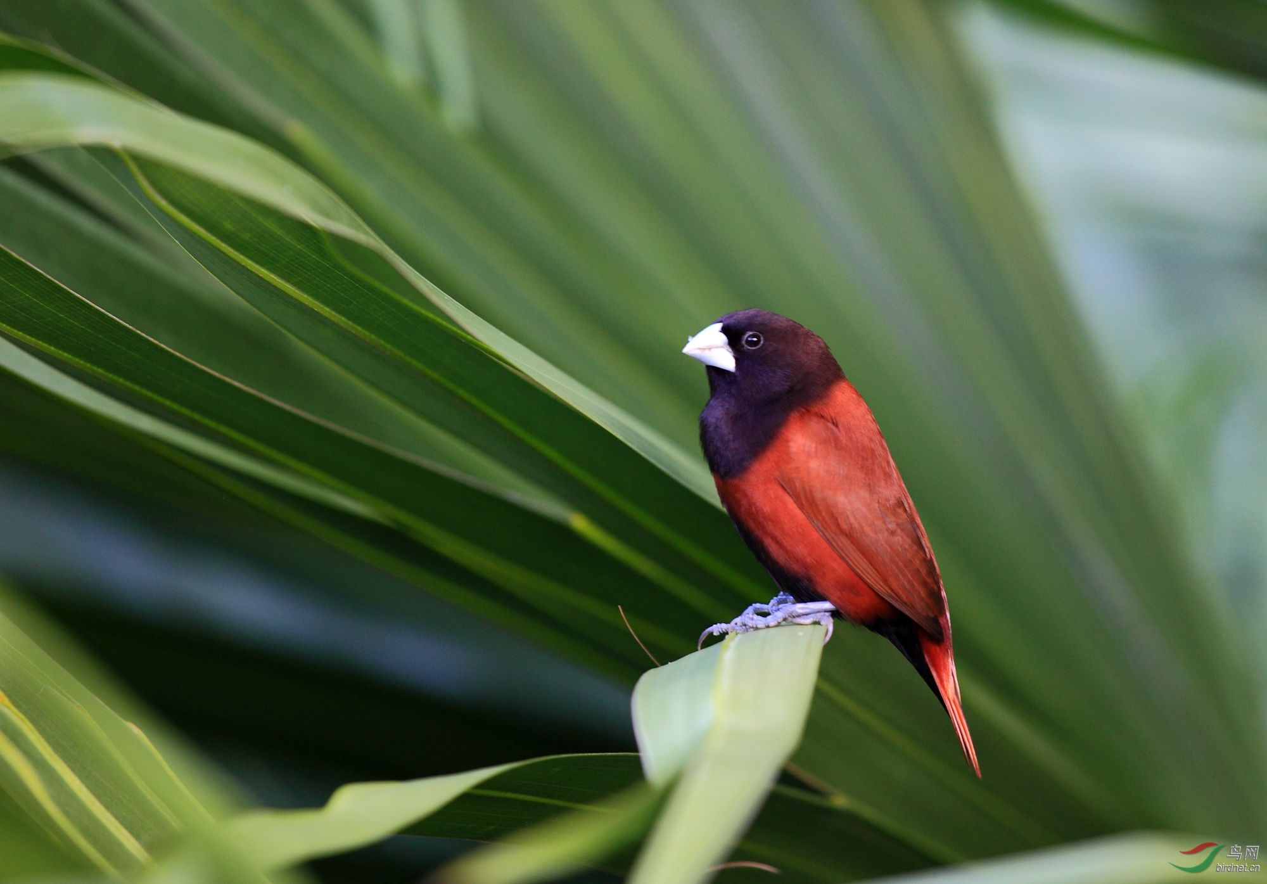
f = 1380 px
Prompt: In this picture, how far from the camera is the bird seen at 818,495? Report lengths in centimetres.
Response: 29.0 cm.

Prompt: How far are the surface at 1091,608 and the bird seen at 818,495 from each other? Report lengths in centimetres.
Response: 9.0 cm.

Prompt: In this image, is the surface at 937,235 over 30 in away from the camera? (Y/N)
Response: N.

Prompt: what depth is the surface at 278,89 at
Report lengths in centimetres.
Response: 31.6 cm.

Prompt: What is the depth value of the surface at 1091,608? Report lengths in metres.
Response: 0.336 m.

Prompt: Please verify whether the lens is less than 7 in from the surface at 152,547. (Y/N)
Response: N.

